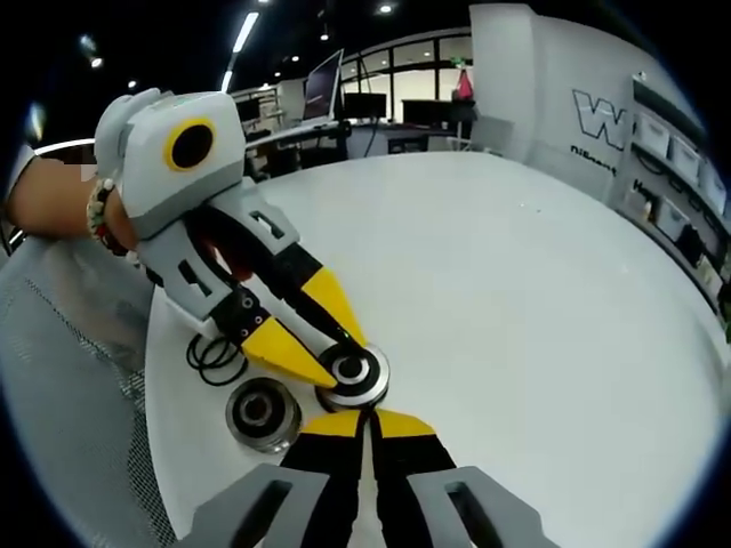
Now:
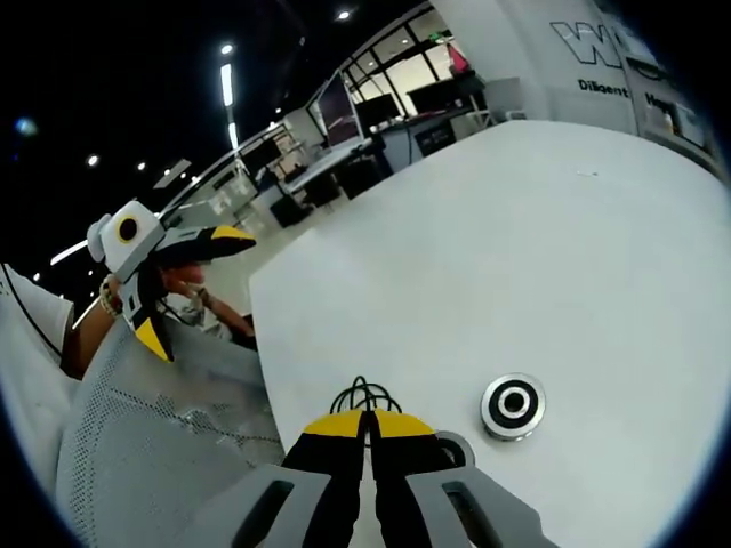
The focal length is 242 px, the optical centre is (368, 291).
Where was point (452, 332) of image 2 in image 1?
hidden
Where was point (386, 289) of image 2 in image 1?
hidden
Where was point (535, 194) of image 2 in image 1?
[465, 208]
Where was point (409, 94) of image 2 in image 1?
[403, 101]
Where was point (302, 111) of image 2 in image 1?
[298, 82]
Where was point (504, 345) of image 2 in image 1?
[368, 318]
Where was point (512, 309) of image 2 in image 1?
[390, 290]
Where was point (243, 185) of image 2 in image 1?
hidden
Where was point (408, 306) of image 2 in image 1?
hidden
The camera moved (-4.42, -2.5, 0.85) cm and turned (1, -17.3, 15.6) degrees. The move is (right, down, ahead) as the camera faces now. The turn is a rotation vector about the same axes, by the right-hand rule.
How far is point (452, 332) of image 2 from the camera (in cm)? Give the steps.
Same point in image 1: hidden, so can't triangulate
Estimated depth ~ 18.7 cm
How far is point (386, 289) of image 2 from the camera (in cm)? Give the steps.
Same point in image 1: hidden, so can't triangulate
Estimated depth ~ 26.4 cm
